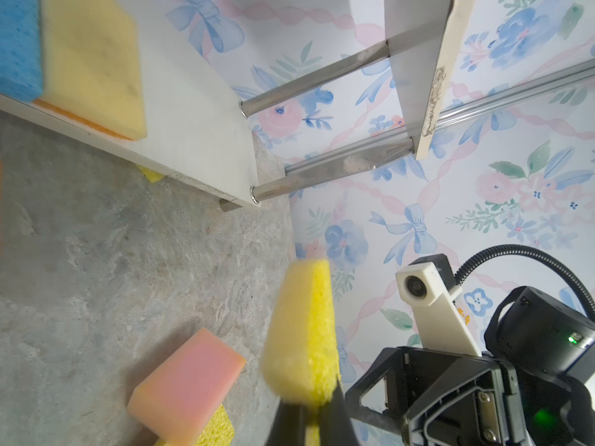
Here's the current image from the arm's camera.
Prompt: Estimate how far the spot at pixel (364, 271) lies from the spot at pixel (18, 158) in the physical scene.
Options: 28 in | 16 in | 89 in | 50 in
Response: 28 in

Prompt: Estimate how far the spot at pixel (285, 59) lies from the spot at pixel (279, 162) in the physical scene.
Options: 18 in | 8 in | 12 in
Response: 12 in

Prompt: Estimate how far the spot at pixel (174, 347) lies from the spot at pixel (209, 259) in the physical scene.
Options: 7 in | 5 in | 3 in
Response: 5 in

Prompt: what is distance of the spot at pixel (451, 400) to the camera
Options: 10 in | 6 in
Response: 6 in

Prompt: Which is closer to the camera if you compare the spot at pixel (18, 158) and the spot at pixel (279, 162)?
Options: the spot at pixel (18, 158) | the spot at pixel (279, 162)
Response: the spot at pixel (18, 158)

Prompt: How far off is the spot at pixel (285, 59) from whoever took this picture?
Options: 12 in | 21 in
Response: 21 in

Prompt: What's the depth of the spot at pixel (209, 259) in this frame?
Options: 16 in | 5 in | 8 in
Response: 16 in

